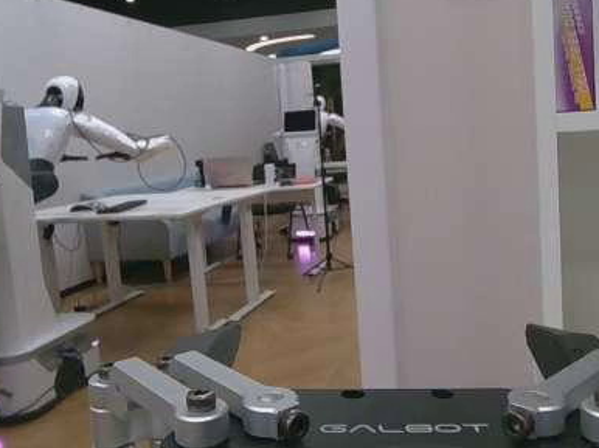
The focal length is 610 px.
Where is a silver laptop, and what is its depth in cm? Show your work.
Location: (231, 171)
Edge pixels: (205, 172), (252, 172)
Apparent span = 252 - 205 = 47 px
Physical span ≈ 34.1 cm
Distance from the camera = focal length × physical span / apparent span = 610 × 34.1 / 47 = 442.6 cm
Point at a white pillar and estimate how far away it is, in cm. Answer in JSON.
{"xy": [449, 109], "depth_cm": 83.0}
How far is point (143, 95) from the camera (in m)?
5.051
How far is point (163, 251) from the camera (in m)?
4.265
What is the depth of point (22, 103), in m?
3.890
